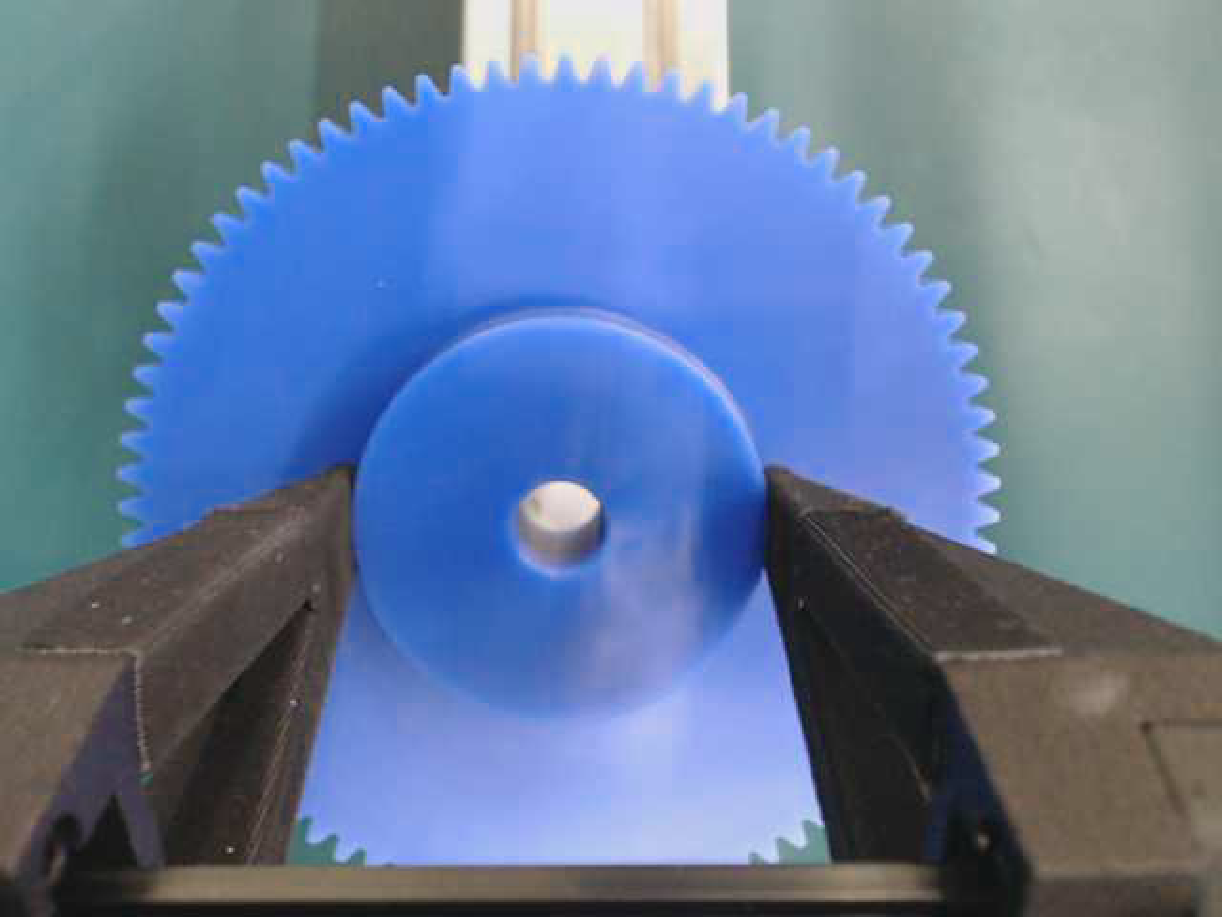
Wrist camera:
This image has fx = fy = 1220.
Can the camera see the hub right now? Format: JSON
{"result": true}
